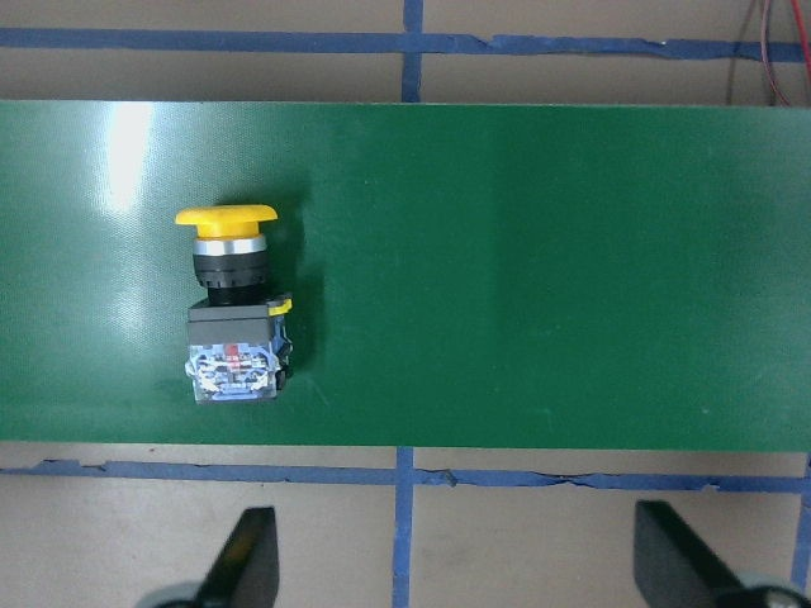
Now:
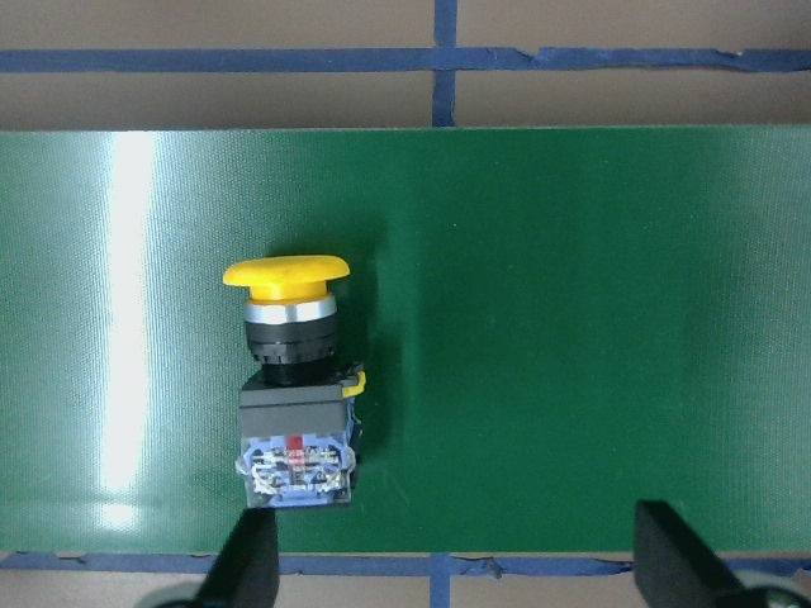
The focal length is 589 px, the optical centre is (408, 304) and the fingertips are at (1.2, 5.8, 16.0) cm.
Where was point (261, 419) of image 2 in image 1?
[205, 331]
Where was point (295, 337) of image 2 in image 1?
[231, 266]
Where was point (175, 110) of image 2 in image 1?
[174, 82]
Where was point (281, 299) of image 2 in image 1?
[221, 236]
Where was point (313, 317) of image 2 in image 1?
[246, 251]
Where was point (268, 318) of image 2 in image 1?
[210, 251]
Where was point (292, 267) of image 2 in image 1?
[227, 210]
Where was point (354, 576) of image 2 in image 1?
[332, 484]
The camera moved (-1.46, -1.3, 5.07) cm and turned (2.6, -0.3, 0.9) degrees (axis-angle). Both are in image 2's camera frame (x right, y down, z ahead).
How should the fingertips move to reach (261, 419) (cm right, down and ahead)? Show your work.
Same point in image 1: (205, 331)
Lens distortion: small
Without the rotation = (205, 331) rotated by (-2.6, 0.3, -0.9) degrees = (208, 361)
Disparity in y = 361 − 419 = -58 px
Pixels from centre = 361 − 304 = 57 px
Depth = (focal length × move down − pixels from centre × move ahead) / disparity = (589 × (-1.3) − 57 × 5.07) / (-58) = (-765.7 − 288.99) / (-58) = -1054.69 / (-58) = 18.2 cm
Right of the camera = (x − centre x) × depth / focal length = (261 − 408) × 18.2 / 589 = -4.5 cm
Down from the camera = (y − centre y) × depth / focal length = (419 − 304) × 18.2 / 589 = 3.6 cm
Offset = (right, down, depth) − fingertips = (-4.5, 3.6, 18.2) − (1.2, 5.8, 16.0) = (-5.7, -2.2, 2.2) cm
Between the fingers? no
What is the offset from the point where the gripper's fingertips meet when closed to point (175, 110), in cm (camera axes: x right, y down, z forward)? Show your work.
Same point in image 1: (174, 82)
Lens distortion: small, but the point shifts too little to triangulate reliably
Estimated depth ≈ 26.7 cm
Right of the camera = (x − centre x) × depth / focal length = (175 − 408) × 26.7 / 589 = -10.6 cm
Down from the camera = (y − centre y) × depth / focal length = (110 − 304) × 26.7 / 589 = -8.8 cm
Offset = (right, down, depth) − fingertips = (-10.6, -8.8, 26.7) − (1.2, 5.8, 16.0) = (-11.8, -14.6, 10.7) cm
Between the fingers? no
